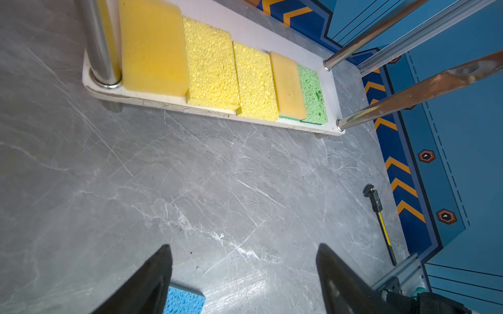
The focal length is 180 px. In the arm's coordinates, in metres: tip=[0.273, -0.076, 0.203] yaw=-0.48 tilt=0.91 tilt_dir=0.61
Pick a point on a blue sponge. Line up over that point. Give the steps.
Blue sponge: pixel (184, 301)
Where the gripper would land: (173, 230)
Offset right in the image ~ 0.020 m
Offset up in the image ~ -0.080 m
Image right, in the arm's axes = (cos(yaw), sin(yaw)) = (cos(-0.48), sin(-0.48)) = (0.887, -0.462)
Image up, in the arm's axes = (-sin(yaw), cos(yaw)) = (0.462, 0.887)
Move = offset right * image right + offset up * image up = 0.020 * (0.887, -0.462) + (-0.080) * (0.462, 0.887) = (-0.019, -0.080) m
Goal = tip + move = (0.273, -0.076) + (-0.019, -0.080) = (0.254, -0.156) m
Distance to move = sqrt((-0.019)**2 + (-0.080)**2) = 0.082 m
Lined up already (within 0.02 m)? 0.082 >= 0.02, so no
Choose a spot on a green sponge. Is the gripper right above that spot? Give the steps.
Green sponge: pixel (310, 80)
Where the gripper would land: (173, 230)
Offset right in the image ~ 0.228 m
Offset up in the image ~ 0.275 m
Image right, in the arm's axes = (cos(yaw), sin(yaw)) = (cos(-0.48), sin(-0.48)) = (0.887, -0.462)
Image up, in the arm's axes = (-sin(yaw), cos(yaw)) = (0.462, 0.887)
Move = offset right * image right + offset up * image up = 0.228 * (0.887, -0.462) + 0.275 * (0.462, 0.887) = (0.329, 0.139) m
Goal = tip + move = (0.273, -0.076) + (0.329, 0.139) = (0.602, 0.063) m
Distance to move = sqrt(0.329**2 + 0.139**2) = 0.357 m
Lined up (within 0.02 m)? 0.357 >= 0.02, so no
